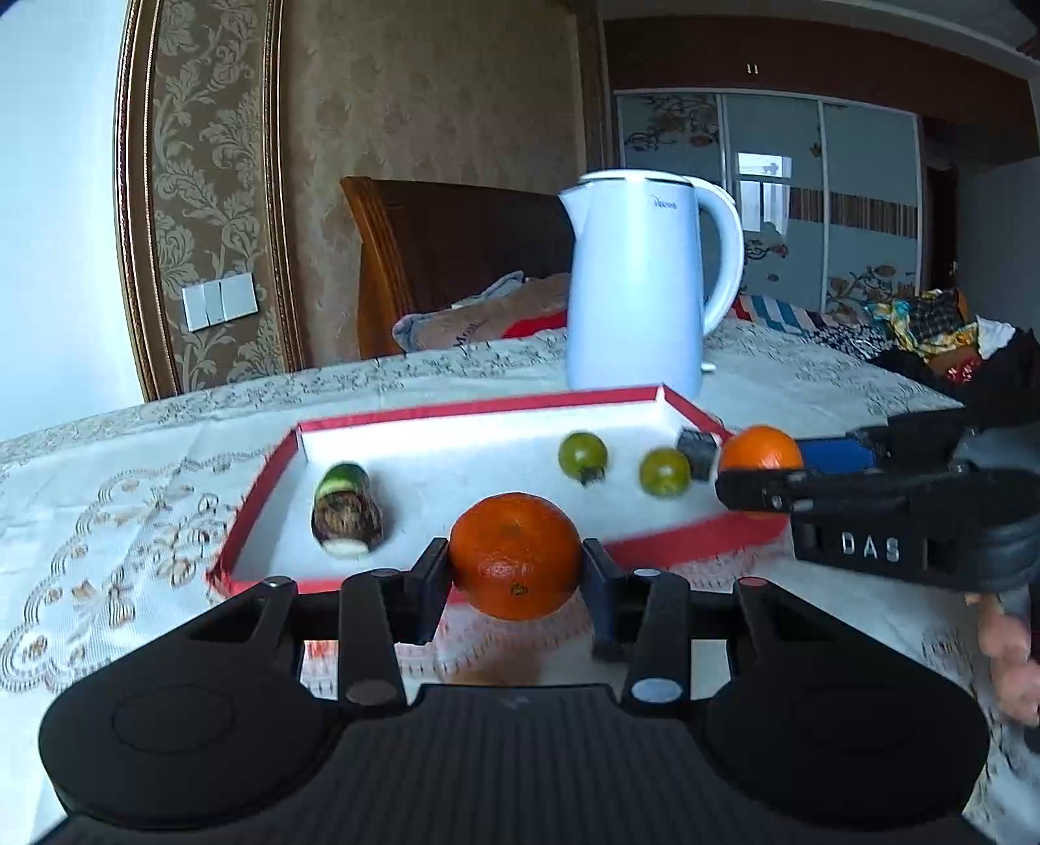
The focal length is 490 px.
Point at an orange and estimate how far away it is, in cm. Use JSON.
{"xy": [514, 550], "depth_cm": 13.7}
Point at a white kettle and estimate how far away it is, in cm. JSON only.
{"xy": [641, 318], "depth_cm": 45.4}
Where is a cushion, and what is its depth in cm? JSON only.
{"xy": [478, 318], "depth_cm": 120.8}
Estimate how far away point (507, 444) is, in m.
0.392
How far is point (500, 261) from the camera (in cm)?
168.4
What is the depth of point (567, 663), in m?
0.199
